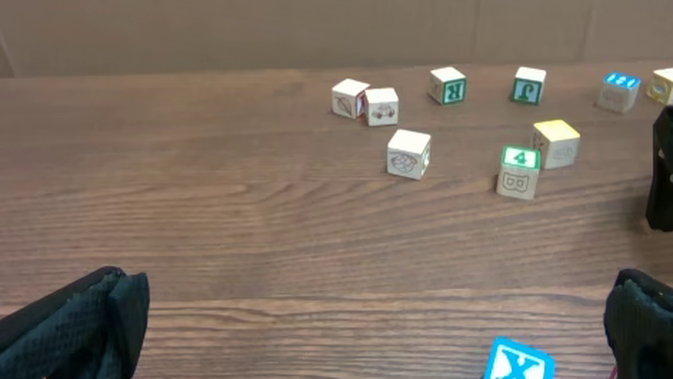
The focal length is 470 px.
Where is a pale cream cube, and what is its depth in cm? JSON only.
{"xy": [409, 143], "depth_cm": 39.5}
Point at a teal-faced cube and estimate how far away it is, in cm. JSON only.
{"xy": [447, 80], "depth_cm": 50.5}
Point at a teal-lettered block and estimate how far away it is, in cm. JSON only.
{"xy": [520, 365], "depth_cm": 22.2}
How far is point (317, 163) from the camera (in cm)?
42.5
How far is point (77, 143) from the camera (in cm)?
46.3
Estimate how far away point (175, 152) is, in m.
0.45
